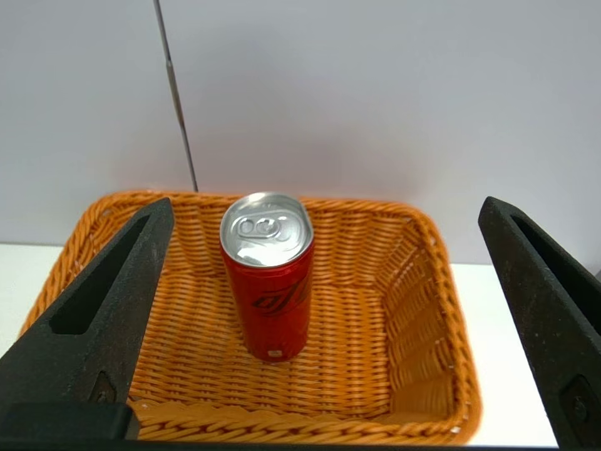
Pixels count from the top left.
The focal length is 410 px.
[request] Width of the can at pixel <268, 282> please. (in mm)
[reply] around 48 millimeters
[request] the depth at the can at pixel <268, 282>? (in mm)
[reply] around 229 millimeters
